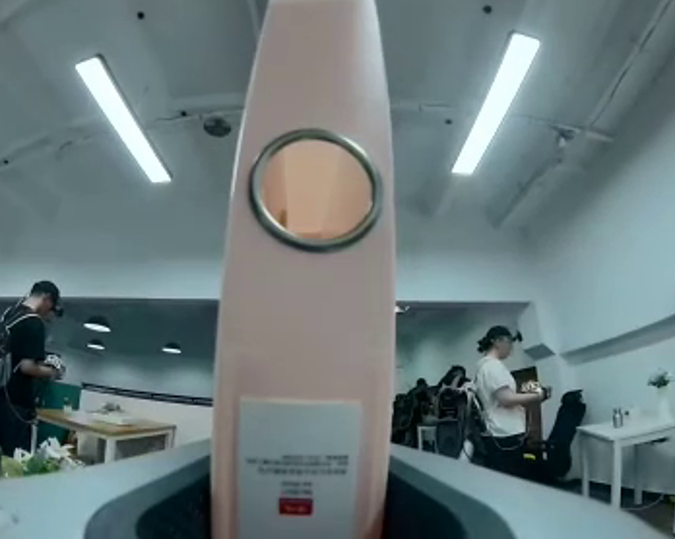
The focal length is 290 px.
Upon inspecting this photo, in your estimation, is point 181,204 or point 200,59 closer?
point 200,59

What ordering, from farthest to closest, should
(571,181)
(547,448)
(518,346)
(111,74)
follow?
(518,346) > (571,181) > (547,448) > (111,74)

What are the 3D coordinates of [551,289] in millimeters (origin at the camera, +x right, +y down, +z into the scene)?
(2339, 180, 2856)

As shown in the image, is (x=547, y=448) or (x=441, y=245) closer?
(x=547, y=448)

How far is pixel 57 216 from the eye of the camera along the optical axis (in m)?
3.39

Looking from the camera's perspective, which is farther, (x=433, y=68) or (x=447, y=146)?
(x=447, y=146)

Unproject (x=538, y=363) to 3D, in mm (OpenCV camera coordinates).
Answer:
(2367, 1045, 3002)

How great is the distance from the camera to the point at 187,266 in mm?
3151

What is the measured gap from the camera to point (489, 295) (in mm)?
3068

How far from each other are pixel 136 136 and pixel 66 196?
298.0cm

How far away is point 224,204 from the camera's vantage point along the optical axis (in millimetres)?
3475

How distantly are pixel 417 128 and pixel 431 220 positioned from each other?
46.22 inches

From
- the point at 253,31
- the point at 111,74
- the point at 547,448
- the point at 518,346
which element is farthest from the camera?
the point at 518,346

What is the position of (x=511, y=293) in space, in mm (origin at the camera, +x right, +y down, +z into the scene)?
(1958, 244, 3083)

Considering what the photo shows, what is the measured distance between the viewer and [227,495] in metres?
0.06

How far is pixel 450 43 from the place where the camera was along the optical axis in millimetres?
1856

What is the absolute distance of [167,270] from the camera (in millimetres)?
3126

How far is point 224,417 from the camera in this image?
6.4 cm

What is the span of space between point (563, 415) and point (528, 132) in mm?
2713

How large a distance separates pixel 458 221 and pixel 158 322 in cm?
525.5

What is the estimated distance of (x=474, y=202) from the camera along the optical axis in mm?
3377

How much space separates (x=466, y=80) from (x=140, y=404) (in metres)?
4.27

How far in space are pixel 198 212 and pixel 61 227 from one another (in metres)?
2.39
